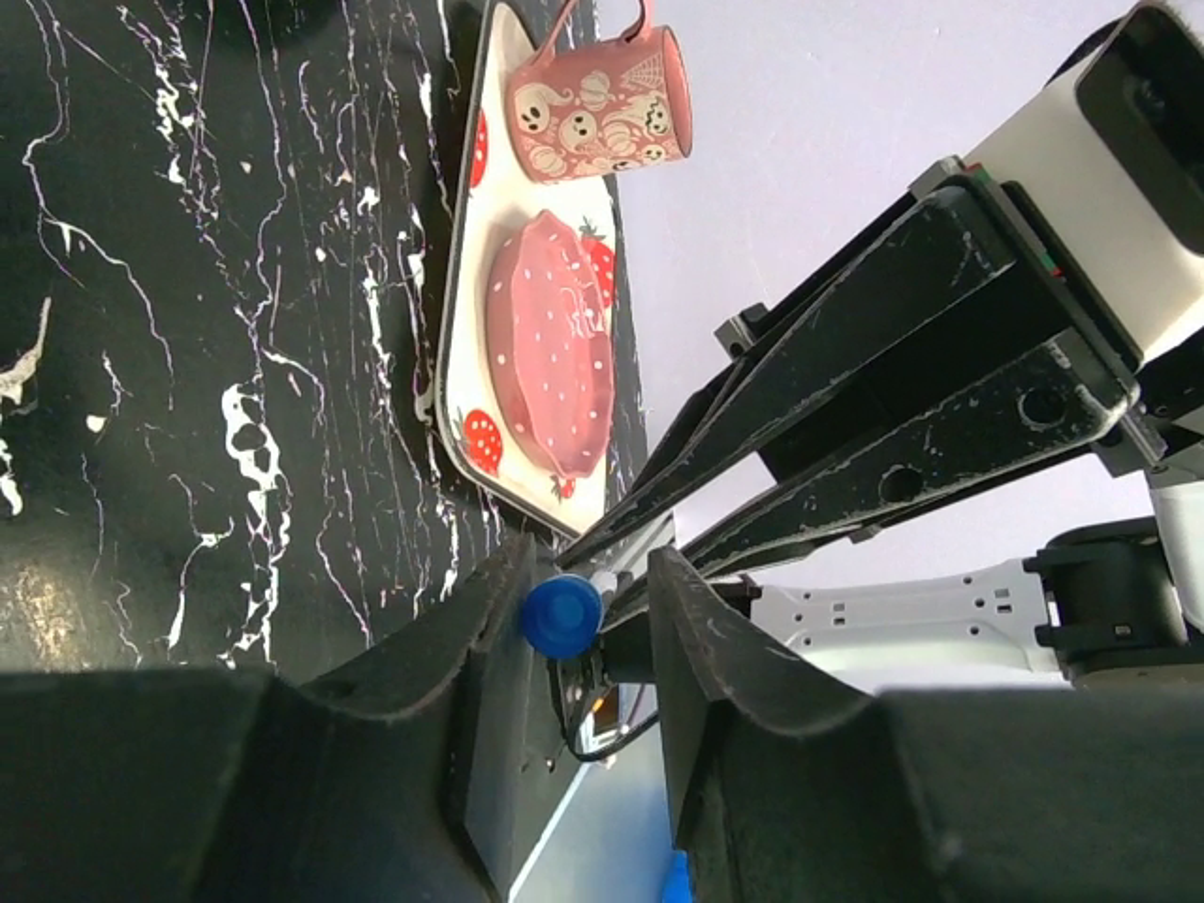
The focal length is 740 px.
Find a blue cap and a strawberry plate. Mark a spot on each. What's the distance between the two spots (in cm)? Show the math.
Blue cap: pixel (561, 610), depth ≈ 12.2 cm
Strawberry plate: pixel (546, 324), depth ≈ 54.4 cm
Difference across the image ≈ 13.0 cm
Depth difference = 54.4 - 12.2 = 42.2 cm
Distance = √(difference across the image² + depth difference²) = √(13.0² + 42.2²) = 44.2 cm
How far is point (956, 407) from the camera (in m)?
0.156
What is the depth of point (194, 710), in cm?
3.3
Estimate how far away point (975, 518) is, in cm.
79.7
